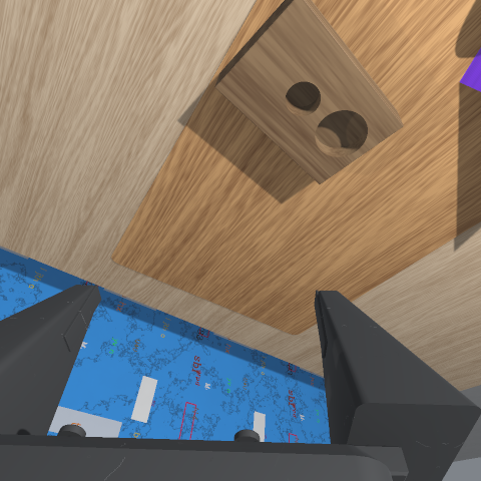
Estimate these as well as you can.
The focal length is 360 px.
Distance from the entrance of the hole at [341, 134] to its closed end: 0.014 m
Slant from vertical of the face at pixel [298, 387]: 0°
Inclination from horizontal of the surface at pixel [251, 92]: 0°
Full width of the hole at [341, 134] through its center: 0.041 m
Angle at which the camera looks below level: 43°
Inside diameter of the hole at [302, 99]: 0.026 m
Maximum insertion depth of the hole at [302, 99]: 0.016 m
